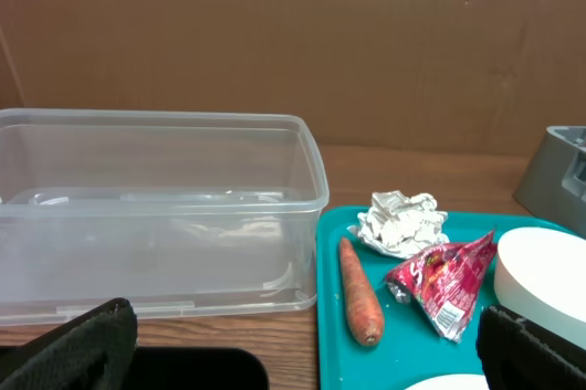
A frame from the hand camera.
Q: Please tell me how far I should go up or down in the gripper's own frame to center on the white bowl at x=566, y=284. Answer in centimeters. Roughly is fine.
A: Down 12cm
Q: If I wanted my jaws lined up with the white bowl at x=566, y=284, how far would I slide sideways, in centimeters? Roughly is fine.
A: Right 21cm
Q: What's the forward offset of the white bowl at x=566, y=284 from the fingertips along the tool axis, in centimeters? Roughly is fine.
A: 16cm
